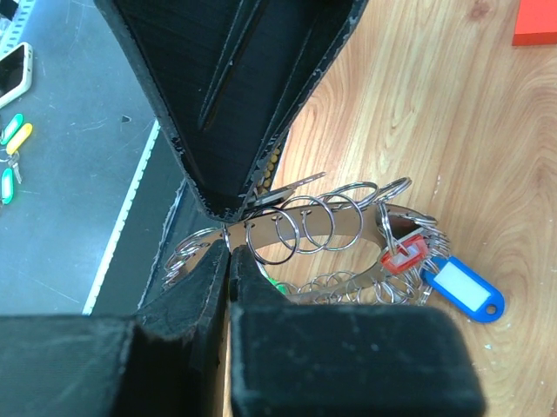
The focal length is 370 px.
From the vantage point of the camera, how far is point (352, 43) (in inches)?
12.13

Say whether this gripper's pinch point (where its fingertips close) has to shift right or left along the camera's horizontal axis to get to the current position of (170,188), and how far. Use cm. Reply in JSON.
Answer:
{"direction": "left", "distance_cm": 8.2}

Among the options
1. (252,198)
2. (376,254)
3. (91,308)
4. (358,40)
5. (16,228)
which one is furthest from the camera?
(16,228)

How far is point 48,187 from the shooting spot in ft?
1.350

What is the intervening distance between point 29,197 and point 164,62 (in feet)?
1.392

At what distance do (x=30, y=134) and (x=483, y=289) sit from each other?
51.2cm

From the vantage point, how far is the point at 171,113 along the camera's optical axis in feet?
0.336

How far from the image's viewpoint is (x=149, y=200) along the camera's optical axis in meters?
0.345

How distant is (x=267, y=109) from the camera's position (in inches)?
4.44

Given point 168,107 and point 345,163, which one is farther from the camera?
point 345,163

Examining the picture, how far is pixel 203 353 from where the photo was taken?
0.210 ft

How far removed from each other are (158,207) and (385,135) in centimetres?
20.4

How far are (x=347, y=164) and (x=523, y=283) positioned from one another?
0.429ft

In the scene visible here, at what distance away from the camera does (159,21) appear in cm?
9.0

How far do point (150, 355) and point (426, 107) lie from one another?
0.898 ft

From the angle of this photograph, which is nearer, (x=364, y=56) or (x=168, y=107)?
(x=168, y=107)

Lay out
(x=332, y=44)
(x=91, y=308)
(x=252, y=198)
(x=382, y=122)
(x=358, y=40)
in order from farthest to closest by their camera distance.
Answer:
1. (x=91, y=308)
2. (x=358, y=40)
3. (x=382, y=122)
4. (x=252, y=198)
5. (x=332, y=44)

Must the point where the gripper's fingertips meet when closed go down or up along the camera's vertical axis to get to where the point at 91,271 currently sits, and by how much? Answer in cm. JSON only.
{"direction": "down", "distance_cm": 4.5}

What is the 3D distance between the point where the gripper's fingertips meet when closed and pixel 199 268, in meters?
0.034

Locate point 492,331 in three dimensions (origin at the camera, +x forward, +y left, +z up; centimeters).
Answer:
(22.6, -12.3, -7.1)

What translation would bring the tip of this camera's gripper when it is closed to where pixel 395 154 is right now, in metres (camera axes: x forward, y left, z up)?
(0.124, -0.101, 0.056)

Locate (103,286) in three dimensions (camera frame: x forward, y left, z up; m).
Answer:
(0.342, 0.167, -0.074)

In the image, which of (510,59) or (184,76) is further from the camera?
(510,59)

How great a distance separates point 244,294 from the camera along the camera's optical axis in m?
0.091

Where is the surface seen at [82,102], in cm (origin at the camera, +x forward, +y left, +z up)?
(42.5, 23.5, 12.8)

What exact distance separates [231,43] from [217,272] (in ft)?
0.211

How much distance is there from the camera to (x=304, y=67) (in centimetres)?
10.5
